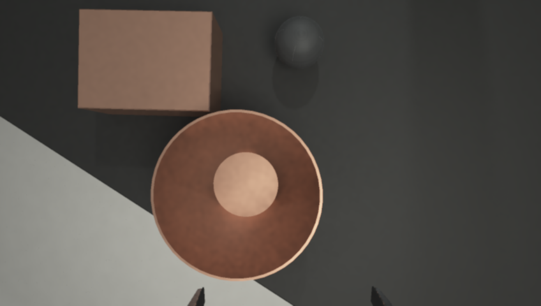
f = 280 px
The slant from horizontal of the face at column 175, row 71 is 0 deg.
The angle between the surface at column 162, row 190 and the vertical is 14 deg.
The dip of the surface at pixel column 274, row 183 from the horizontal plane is 2 deg.
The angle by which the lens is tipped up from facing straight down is 2 deg.
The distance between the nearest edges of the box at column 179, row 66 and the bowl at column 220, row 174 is 0.4 inches.
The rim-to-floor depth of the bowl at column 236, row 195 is 2.5 inches.
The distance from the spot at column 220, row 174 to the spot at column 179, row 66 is 4.0 inches.
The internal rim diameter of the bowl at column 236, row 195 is 4.8 inches.
